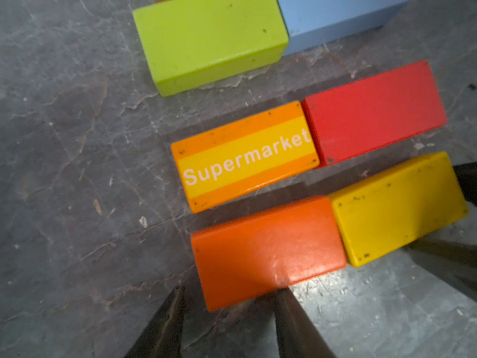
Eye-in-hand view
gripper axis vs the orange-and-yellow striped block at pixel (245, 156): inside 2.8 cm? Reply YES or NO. NO
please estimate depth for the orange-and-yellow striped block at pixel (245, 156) The distance between the lens and the orange-and-yellow striped block at pixel (245, 156) is 8.8 cm.
